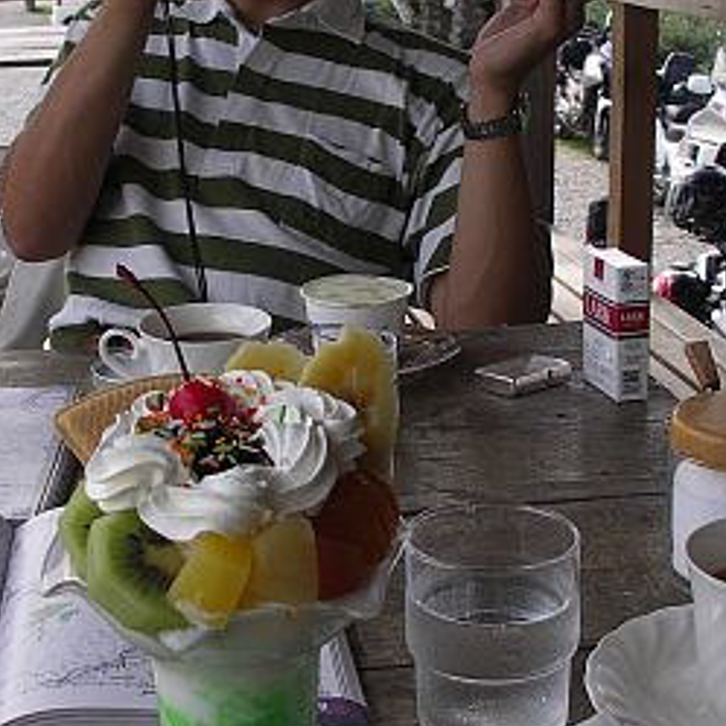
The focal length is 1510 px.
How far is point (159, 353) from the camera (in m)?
0.94
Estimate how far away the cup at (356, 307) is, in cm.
111.6
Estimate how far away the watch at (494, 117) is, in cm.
127.8
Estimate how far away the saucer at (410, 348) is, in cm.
112.3
